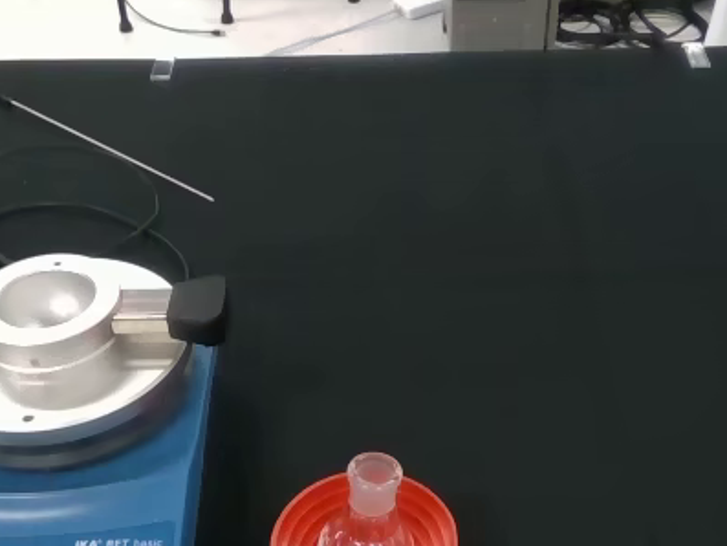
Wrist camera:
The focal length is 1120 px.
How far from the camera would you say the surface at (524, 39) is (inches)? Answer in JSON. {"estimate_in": 97.1}
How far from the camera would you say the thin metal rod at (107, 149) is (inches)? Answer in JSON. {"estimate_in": 37.1}
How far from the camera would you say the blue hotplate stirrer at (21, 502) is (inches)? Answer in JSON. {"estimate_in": 22.2}
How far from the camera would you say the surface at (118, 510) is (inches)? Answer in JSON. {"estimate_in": 22.0}
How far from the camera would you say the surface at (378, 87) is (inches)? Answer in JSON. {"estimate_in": 40.2}
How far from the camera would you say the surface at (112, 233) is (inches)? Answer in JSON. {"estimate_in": 33.4}
